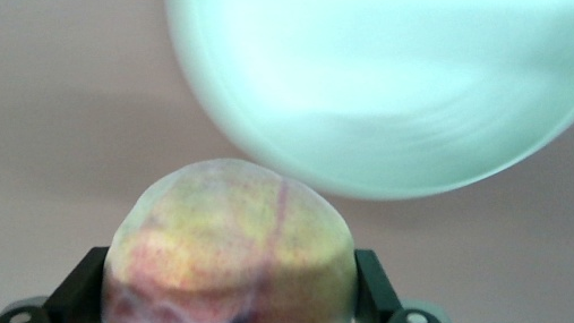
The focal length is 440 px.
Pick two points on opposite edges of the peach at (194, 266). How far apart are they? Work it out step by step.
True span: about 7.7 cm
Endpoints: (104, 266), (354, 266)
Span in the image = 354 - 104 = 250 px
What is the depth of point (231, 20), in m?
0.243
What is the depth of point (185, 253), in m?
0.120
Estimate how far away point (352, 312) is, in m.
0.133
